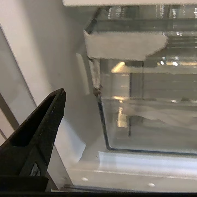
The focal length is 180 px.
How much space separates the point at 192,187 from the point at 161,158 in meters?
0.05

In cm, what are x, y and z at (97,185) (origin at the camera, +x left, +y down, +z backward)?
(0.0, 11.3, -23.2)

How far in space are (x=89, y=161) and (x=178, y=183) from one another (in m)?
0.11

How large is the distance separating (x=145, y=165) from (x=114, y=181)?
0.04 m

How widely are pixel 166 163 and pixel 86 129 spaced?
106 mm

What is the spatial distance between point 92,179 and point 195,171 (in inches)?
4.96

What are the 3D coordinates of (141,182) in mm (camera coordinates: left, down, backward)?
(-53, 103, -210)

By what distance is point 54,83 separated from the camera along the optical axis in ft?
0.56

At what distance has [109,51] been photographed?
0.15m

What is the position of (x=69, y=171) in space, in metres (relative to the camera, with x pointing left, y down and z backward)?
(0.036, 0.094, -0.232)

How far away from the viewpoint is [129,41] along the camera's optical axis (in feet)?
0.46

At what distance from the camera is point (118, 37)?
0.14m

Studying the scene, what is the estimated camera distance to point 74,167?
0.743 ft

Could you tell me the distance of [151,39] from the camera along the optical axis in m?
0.14

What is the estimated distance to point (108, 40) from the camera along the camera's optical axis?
5.59 inches

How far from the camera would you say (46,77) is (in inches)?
6.37

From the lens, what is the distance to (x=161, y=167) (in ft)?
0.65
